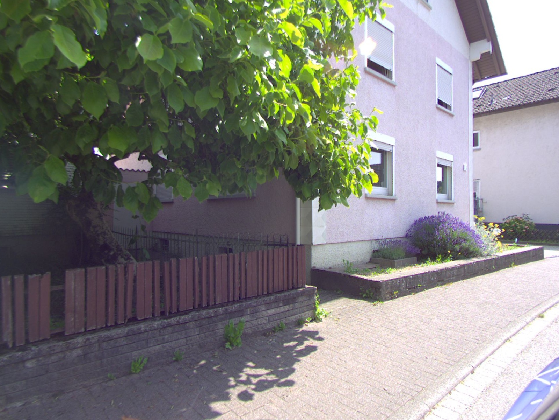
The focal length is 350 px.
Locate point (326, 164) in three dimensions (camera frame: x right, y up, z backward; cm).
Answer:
(64, 60, -476)

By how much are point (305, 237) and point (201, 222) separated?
366 cm

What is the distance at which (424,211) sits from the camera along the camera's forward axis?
9470mm

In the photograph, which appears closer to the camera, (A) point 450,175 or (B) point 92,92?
(B) point 92,92

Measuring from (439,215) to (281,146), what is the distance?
8.27 metres

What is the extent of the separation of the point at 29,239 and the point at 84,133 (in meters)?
7.00

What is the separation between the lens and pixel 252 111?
288 centimetres

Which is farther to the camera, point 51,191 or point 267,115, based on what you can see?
point 267,115

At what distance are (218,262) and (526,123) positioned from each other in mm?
18368

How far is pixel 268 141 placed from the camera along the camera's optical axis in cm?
326

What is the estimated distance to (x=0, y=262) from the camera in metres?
6.23

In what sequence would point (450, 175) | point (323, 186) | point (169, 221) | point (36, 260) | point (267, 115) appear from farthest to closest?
point (450, 175) > point (169, 221) > point (36, 260) > point (323, 186) > point (267, 115)

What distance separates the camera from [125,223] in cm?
1045

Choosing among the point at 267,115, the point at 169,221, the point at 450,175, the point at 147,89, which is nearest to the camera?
the point at 147,89

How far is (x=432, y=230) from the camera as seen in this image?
327 inches

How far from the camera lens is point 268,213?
7137 mm

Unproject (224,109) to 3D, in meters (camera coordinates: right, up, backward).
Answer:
(-0.43, 0.75, -2.66)

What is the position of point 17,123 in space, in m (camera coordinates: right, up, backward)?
(-1.82, 0.58, -2.34)

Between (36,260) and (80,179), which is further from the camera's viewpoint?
(80,179)

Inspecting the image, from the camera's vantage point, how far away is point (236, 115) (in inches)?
111

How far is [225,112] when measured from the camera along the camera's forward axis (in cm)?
264

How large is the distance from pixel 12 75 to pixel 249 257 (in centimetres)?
600

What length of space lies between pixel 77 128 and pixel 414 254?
286 inches
